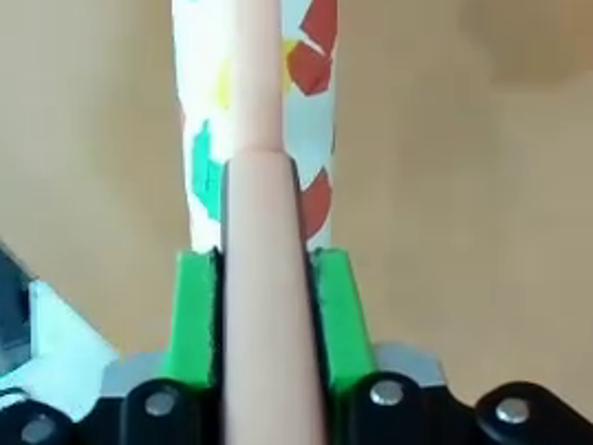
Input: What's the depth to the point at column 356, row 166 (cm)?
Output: Looks like 37.3 cm.
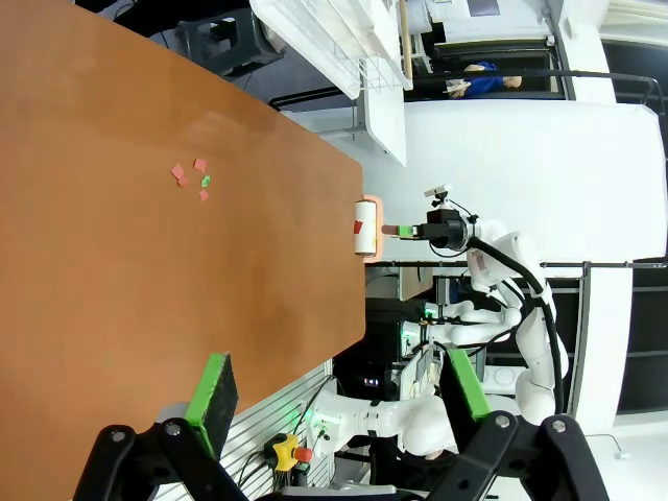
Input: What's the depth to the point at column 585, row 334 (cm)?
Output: Looks like 268.0 cm.
